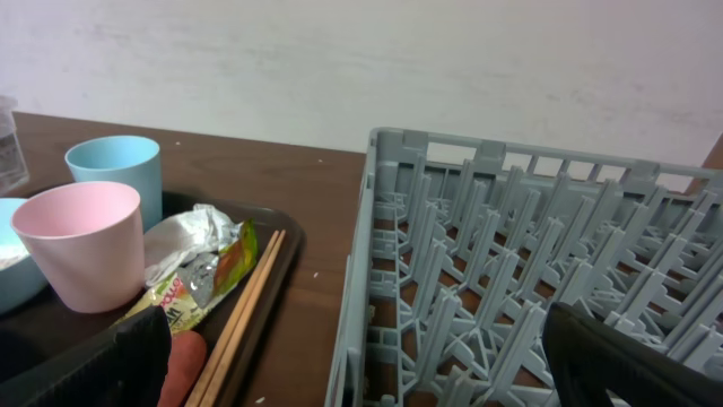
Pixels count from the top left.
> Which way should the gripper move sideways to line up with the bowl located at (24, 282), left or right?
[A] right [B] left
[B]
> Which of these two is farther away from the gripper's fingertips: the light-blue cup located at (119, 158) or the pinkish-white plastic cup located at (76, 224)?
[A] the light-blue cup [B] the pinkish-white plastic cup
[A]
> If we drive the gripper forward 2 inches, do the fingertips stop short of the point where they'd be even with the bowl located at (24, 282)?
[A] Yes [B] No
[A]
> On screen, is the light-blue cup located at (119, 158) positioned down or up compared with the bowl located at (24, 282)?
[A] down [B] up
[B]
